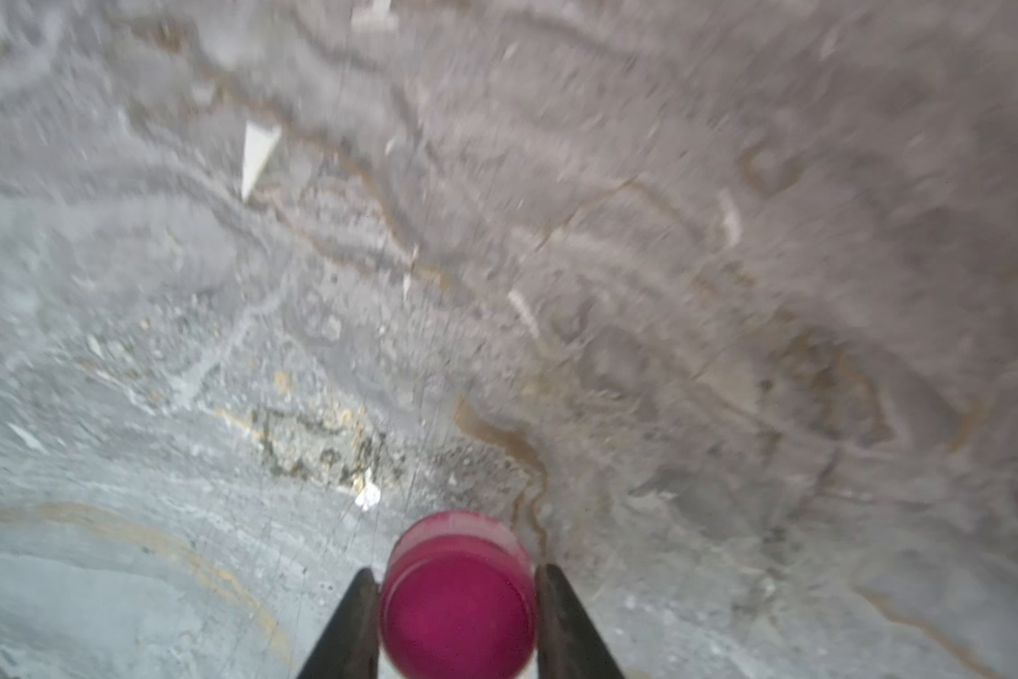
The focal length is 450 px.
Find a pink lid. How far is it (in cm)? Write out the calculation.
Pixel: (458, 596)
Opposite edges: (381, 605), (534, 605)
Span in the image = 534 - 381 = 153 px
True span ≈ 2.9 cm
Distance = focal length * true span / span in the image = 450 * 2.9 / 153 = 8.5 cm
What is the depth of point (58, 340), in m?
0.135
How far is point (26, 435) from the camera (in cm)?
13.9
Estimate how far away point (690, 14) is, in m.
0.107
